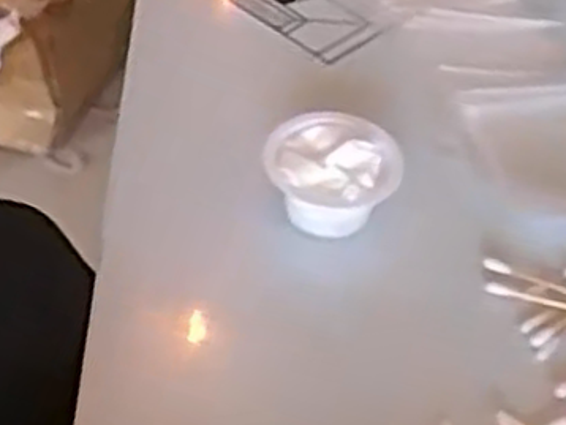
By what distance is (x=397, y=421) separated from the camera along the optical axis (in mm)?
381

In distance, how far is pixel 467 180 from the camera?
1.530ft

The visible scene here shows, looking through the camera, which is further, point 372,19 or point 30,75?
point 30,75

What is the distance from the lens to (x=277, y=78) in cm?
50.7

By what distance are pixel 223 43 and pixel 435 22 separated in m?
0.10

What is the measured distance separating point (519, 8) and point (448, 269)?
0.566 feet

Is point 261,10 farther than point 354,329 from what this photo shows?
Yes

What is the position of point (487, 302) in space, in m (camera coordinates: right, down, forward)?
(0.079, 0.035, 0.418)

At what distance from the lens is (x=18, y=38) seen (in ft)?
3.29

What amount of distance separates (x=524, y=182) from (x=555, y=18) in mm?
118

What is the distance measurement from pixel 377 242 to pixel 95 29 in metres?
0.68

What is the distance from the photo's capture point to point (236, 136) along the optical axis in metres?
0.47

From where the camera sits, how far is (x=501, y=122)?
0.49 metres

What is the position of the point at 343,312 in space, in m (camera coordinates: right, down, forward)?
(0.024, 0.038, 0.418)

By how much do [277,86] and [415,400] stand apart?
177 mm

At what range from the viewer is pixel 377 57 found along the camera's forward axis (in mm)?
521

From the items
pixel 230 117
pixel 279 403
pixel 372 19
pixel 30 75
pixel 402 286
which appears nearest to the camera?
pixel 279 403

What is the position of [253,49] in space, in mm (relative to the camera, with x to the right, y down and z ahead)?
(-14, -78, 520)

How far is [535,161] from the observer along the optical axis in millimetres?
468

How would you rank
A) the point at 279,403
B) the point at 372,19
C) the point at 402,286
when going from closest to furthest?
the point at 279,403, the point at 402,286, the point at 372,19

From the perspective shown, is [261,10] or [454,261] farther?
[261,10]

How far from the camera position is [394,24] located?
20.95 inches

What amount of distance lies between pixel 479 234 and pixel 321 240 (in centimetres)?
6.5
